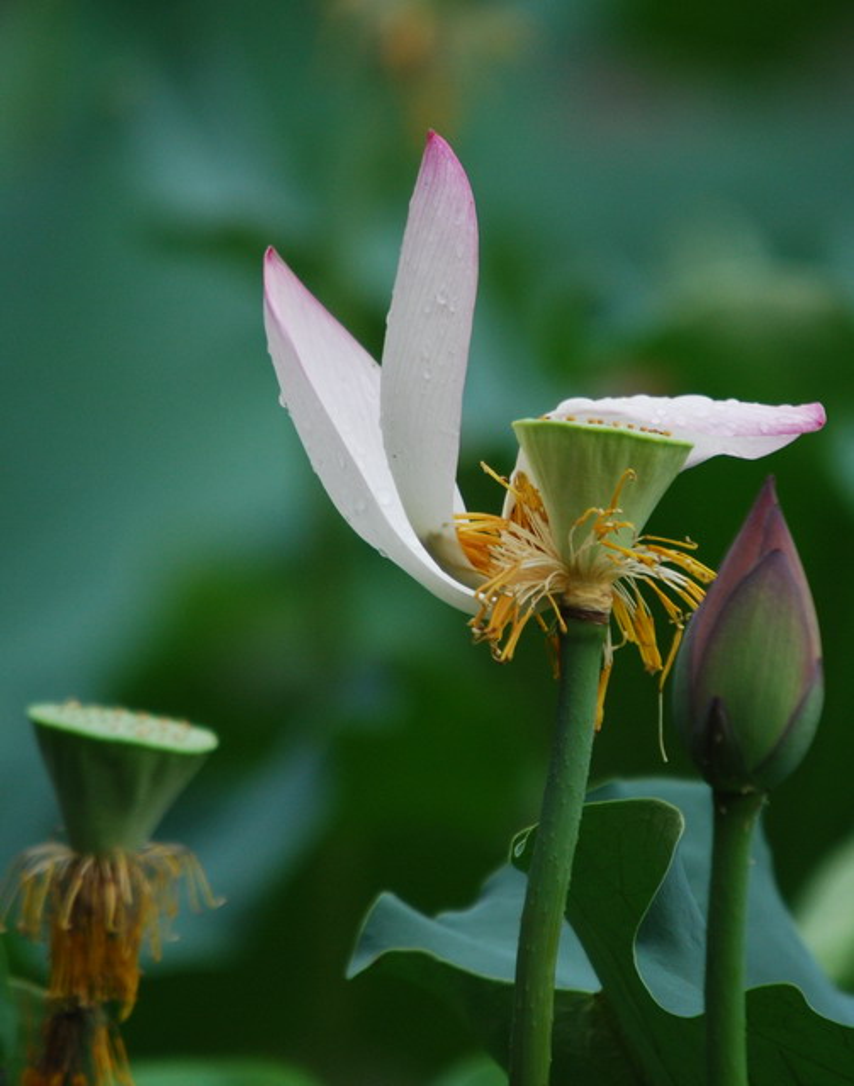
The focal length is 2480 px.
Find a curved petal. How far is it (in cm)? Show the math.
Pixel: (432, 340)
Endpoints: (418, 533), (442, 139)
Size in pixels = √((442 - 418)² + (533 - 139)²) = 395 px
Physical size ≈ 9.8 cm
Distance = focal length · physical size / size in pixels = 2480 · 9.8 / 395 = 61.5 cm
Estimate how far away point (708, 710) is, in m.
0.58
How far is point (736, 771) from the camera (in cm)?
58.0
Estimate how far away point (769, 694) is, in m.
0.57
